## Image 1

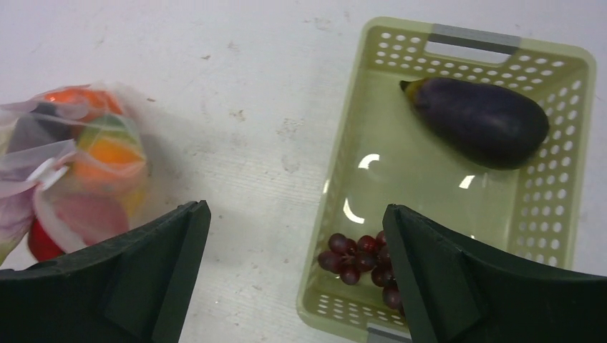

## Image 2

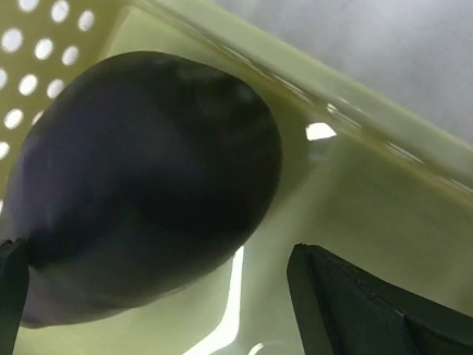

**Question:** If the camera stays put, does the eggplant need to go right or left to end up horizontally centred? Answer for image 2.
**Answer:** Right.

